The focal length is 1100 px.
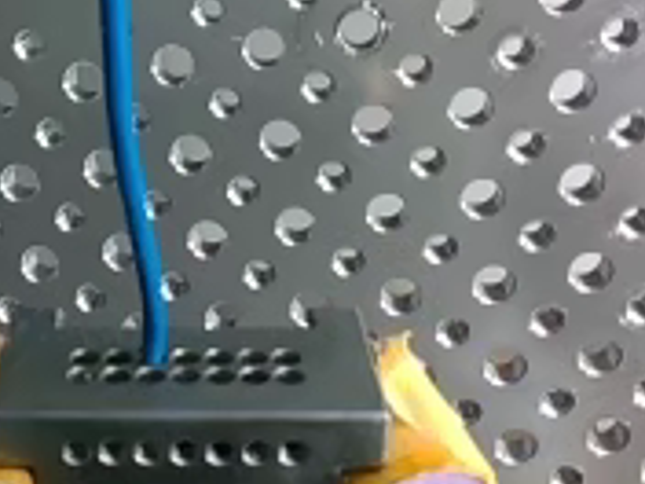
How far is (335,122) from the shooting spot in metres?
0.238

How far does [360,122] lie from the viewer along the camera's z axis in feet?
0.788

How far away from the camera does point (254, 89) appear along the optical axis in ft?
0.772

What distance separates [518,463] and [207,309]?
0.080m

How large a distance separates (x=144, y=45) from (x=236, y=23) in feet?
0.066

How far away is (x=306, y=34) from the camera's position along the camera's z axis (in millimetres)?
232

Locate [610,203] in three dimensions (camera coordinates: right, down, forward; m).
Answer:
(0.060, -0.008, 0.244)

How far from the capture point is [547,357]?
0.256 meters

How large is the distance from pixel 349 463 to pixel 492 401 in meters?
0.155

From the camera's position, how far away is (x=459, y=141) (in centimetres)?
23.9

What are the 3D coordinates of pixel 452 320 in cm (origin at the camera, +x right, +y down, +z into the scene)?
(2.9, 1.8, 25.3)

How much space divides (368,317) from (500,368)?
0.032m

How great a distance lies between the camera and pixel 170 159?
0.789 ft

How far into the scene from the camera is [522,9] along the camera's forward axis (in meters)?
0.230
